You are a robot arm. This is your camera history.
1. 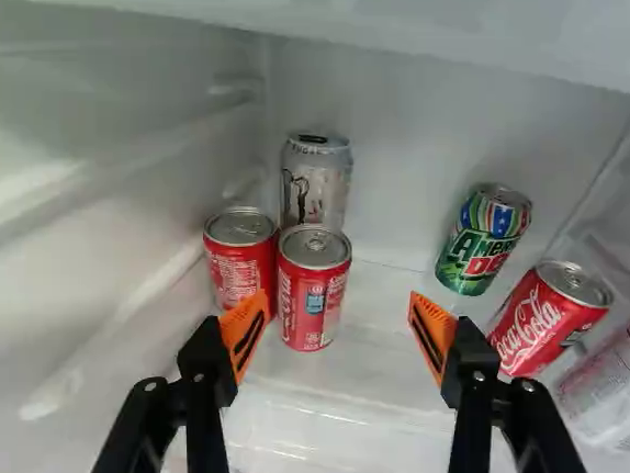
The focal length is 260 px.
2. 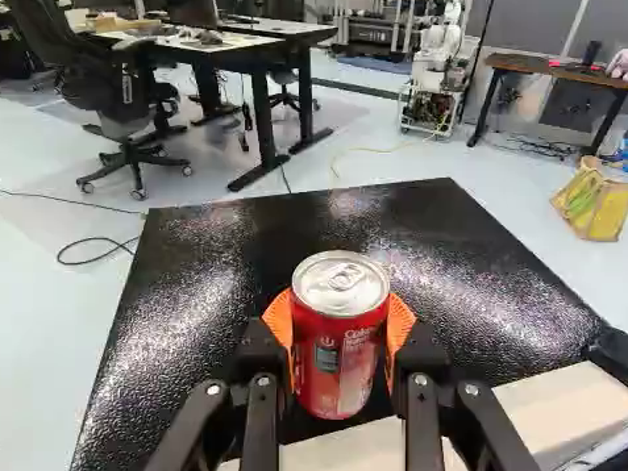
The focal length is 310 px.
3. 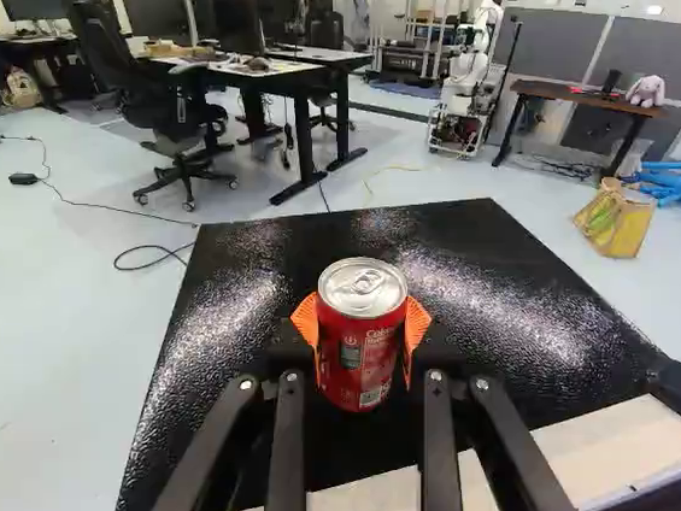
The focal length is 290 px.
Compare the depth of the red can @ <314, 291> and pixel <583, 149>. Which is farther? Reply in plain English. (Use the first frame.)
Of the two, the red can @ <314, 291> and pixel <583, 149>, the farther is pixel <583, 149>.
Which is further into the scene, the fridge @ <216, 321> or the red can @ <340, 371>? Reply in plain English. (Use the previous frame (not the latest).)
Between the fridge @ <216, 321> and the red can @ <340, 371>, the one lying at greater depth is the fridge.
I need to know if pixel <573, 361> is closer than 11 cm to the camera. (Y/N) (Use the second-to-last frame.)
N.
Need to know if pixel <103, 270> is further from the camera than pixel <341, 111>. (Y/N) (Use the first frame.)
N.
